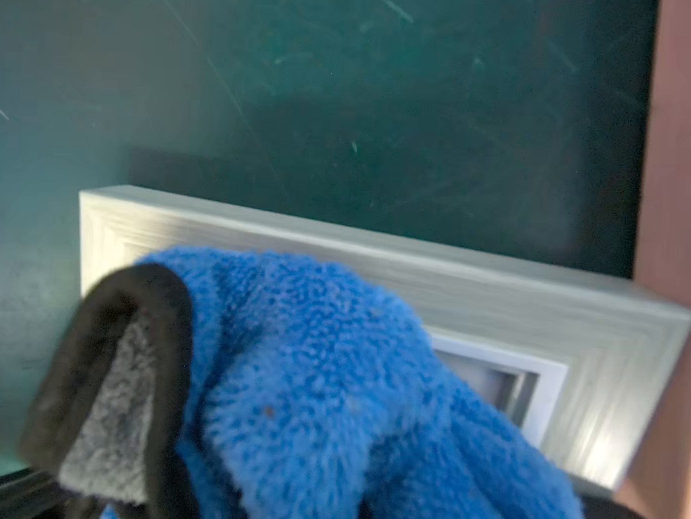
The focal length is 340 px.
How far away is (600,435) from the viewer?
106mm

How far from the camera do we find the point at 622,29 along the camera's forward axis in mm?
94

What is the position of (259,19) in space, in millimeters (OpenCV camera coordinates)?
(-24, -62, 91)

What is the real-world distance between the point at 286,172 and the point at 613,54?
0.086 m

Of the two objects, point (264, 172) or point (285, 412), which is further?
point (264, 172)

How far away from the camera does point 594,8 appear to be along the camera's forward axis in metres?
0.093

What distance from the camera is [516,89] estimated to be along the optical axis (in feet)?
0.315

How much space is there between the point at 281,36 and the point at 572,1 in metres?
0.072

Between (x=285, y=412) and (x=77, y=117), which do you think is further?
(x=77, y=117)

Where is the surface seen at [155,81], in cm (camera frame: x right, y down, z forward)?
(-5.7, -5.0, 9.3)

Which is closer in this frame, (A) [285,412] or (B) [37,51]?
(A) [285,412]

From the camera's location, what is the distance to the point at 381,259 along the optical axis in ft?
0.310

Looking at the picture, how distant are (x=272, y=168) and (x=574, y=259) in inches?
3.51

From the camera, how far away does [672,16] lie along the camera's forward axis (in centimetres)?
9.1

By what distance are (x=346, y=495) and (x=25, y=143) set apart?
0.135 m

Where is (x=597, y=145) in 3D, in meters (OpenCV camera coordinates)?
(0.064, -0.028, 0.099)

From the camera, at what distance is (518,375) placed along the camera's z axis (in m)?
0.106

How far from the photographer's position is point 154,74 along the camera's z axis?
0.305 feet

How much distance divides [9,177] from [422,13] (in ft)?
0.458

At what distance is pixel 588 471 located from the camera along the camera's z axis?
10.8 cm

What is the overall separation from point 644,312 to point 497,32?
75mm
